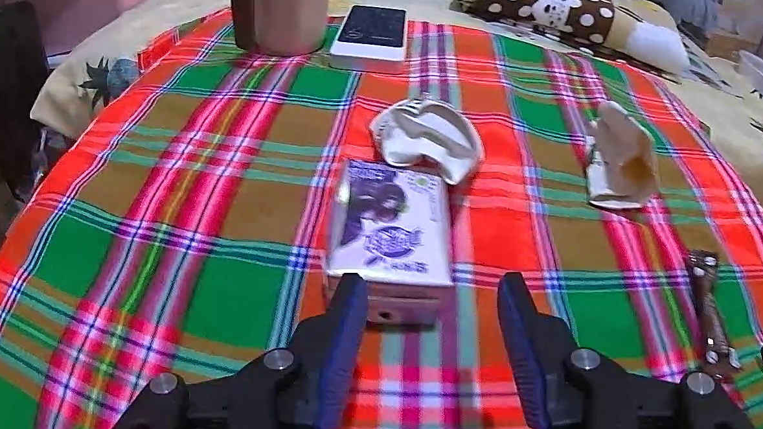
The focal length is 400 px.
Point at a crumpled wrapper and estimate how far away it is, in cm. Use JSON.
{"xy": [429, 136], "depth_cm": 19.6}
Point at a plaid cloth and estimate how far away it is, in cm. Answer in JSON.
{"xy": [181, 243], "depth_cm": 17.7}
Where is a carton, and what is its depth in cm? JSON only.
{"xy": [389, 237], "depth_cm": 16.4}
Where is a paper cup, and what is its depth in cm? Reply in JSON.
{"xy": [621, 160], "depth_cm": 25.2}
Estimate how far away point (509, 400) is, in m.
0.152
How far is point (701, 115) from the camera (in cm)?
61.8
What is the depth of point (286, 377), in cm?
7.0
